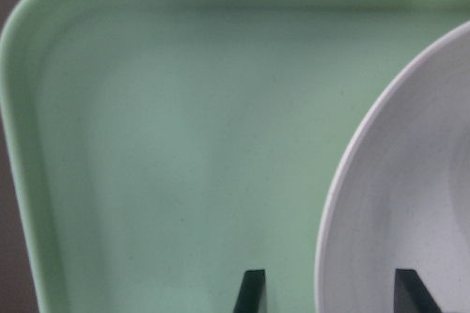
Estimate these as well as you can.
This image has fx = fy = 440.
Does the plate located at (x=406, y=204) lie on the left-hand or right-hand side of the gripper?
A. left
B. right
B
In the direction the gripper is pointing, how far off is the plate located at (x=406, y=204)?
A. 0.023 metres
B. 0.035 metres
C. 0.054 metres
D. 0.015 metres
B
